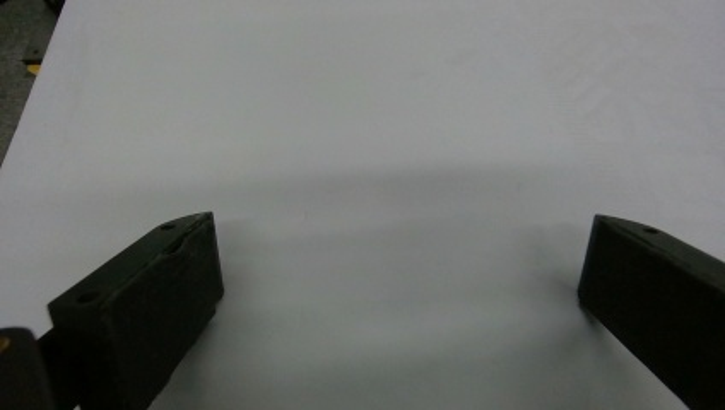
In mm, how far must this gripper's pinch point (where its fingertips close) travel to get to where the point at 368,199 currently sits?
13

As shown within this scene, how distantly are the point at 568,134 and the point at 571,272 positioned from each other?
47mm

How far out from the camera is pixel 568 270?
10.5cm

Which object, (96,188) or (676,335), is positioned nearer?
(676,335)

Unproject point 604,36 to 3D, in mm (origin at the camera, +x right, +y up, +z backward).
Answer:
(94, 66, -143)

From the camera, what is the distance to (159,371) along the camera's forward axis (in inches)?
2.55

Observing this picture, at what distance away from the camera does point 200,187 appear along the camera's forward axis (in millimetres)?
120

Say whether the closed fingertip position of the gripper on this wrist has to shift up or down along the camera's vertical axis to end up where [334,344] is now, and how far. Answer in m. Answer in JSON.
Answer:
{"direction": "down", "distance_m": 0.030}

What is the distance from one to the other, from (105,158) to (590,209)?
159 mm

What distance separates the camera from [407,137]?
12.5 centimetres

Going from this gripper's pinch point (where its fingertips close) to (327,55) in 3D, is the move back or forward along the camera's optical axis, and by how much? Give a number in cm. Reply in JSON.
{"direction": "forward", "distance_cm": 3.0}

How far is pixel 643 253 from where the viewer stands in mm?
67

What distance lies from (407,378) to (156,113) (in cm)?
12.3

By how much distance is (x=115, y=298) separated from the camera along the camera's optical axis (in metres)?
0.06

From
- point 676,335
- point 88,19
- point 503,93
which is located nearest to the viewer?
point 676,335

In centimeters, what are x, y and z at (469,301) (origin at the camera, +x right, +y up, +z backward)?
(3.0, -2.7, -10.3)

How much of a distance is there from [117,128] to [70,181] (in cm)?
2.3

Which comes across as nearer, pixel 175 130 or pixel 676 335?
pixel 676 335

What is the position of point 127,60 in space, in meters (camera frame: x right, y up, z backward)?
(-0.094, 0.058, -0.146)

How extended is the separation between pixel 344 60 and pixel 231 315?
0.10 m

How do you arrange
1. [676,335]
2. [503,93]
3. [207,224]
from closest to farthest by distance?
[676,335], [207,224], [503,93]

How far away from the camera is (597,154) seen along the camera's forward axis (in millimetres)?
119

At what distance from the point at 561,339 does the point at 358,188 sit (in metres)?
0.07

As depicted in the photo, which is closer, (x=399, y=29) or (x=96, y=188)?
(x=96, y=188)

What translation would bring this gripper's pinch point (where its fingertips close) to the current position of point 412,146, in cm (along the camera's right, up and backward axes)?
(0.7, 2.7, -1.0)

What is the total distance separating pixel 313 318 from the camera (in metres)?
0.10

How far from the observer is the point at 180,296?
0.07 metres
